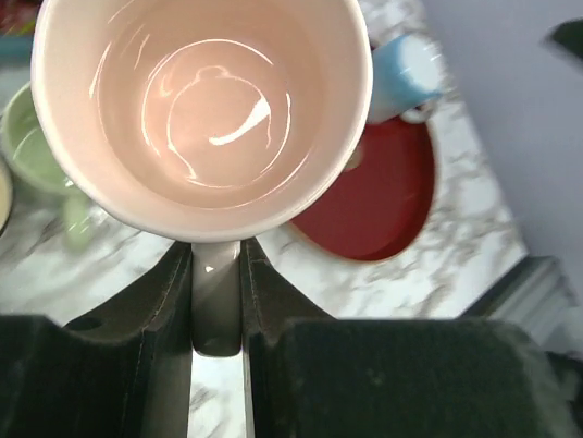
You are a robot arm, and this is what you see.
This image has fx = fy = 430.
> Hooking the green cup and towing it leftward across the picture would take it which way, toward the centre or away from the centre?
Away from the centre
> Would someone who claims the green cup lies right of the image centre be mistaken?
Yes
